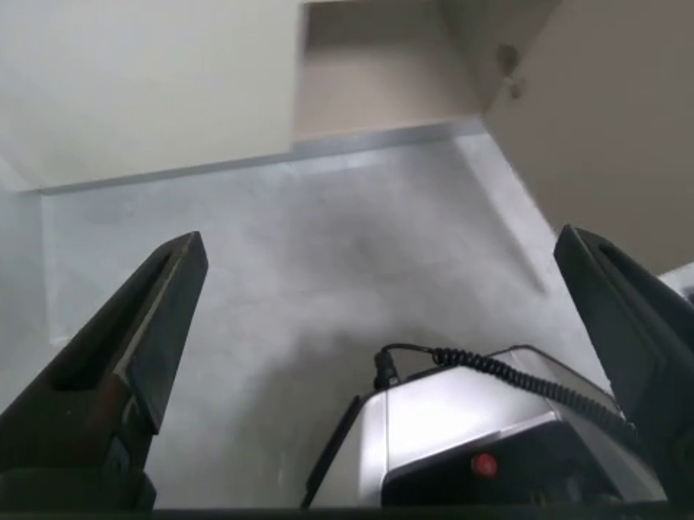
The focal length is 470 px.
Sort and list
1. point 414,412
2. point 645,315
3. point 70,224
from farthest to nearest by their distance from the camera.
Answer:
point 70,224 → point 414,412 → point 645,315

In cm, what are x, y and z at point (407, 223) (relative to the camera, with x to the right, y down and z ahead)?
(11.5, -7.1, 90.8)

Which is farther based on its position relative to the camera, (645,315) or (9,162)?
(9,162)

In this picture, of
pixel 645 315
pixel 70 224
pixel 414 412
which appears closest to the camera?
pixel 645 315

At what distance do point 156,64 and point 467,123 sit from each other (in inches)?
24.09

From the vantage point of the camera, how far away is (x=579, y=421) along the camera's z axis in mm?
575

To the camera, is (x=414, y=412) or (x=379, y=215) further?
(x=379, y=215)

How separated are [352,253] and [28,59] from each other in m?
0.543

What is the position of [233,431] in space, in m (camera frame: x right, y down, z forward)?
(-0.173, 0.261, 0.715)

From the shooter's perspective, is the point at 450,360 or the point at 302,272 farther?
the point at 302,272

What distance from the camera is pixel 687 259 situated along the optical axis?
0.617 meters

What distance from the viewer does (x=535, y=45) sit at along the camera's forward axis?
731 mm

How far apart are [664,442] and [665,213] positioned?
0.660 meters

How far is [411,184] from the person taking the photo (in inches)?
37.17

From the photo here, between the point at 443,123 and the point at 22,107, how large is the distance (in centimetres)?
64.8

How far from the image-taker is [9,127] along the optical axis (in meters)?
0.577

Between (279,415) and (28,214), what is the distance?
1.578 ft

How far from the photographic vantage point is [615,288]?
10.7 centimetres

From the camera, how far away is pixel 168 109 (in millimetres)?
632

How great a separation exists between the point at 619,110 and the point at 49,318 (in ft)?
2.870

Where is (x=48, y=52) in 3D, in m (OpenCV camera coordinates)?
(-0.316, -0.220, 0.498)

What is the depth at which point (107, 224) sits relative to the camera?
2.606 ft

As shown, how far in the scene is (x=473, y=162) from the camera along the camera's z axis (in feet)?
3.242
